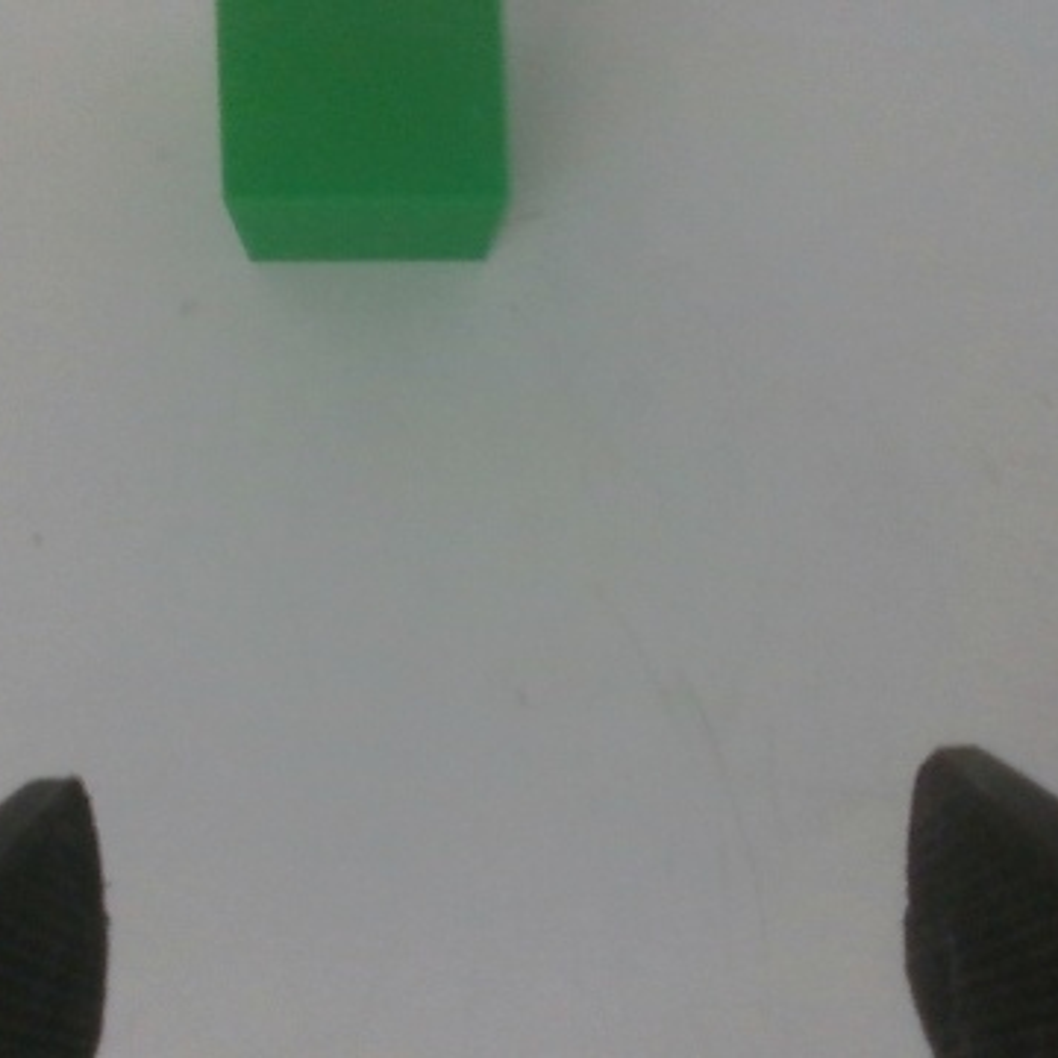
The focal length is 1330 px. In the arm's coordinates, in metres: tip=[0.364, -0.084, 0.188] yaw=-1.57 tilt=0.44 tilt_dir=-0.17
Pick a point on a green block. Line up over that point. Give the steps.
Green block: at (360, 77)
Spot straight below the gripper: (446, 710)
Gap right in the picture ≈ -0.012 m
Gap up in the picture ≈ 0.116 m
Picture right, in the arm's axes = (cos(yaw), sin(yaw)) = (cos(-1.57), sin(-1.57)) = (0.001, -1.000)
Picture up, in the arm's axes = (-sin(yaw), cos(yaw)) = (1.000, 0.001)
Move = gap right * picture right + gap up * picture up = -0.012 * (0.001, -1.000) + 0.116 * (1.000, 0.001) = (0.116, 0.012) m
Goal = tip + move = (0.364, -0.084) + (0.116, 0.012) = (0.480, -0.072) m
Distance to move = sqrt(0.116^2 + 0.012^2) = 0.117 m
Lined up already (within 0.02 m)? 0.117 >= 0.02, so no
